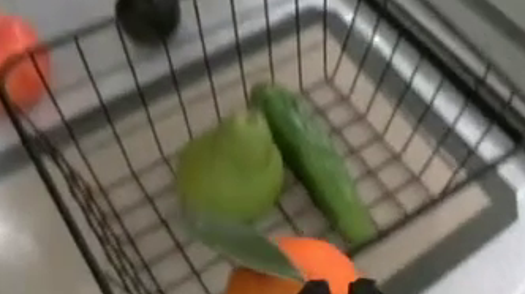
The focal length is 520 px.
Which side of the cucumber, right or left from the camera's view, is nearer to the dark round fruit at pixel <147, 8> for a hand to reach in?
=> left
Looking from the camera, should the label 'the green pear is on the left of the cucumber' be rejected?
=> no
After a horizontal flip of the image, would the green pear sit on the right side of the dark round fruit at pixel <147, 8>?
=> no
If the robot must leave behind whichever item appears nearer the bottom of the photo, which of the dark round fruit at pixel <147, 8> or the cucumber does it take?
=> the dark round fruit
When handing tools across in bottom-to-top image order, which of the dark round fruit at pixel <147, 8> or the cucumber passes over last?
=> the dark round fruit
